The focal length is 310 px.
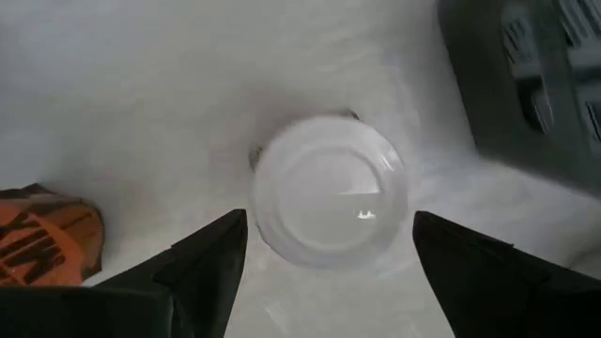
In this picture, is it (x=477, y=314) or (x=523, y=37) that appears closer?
(x=477, y=314)

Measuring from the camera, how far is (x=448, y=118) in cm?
19.7

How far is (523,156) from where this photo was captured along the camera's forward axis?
160 millimetres

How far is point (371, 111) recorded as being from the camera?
0.19 metres

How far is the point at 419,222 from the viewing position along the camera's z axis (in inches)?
4.11

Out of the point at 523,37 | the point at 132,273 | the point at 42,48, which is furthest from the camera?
the point at 42,48

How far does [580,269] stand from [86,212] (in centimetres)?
33.5

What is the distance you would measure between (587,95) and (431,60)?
92 mm

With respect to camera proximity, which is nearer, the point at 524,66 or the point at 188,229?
the point at 524,66

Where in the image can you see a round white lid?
(329, 192)

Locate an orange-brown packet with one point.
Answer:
[42, 244]

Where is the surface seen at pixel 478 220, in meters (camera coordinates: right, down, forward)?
(0.119, 0.034, 0.207)

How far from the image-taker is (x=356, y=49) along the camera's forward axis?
0.19m

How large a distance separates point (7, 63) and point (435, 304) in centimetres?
30.8

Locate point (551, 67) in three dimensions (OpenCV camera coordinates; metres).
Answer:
(0.098, -0.041, 0.120)

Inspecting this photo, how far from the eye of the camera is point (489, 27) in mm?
143

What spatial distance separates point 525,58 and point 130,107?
20.7 centimetres

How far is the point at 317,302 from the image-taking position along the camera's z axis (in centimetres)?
20.5

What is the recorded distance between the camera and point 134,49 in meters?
0.18
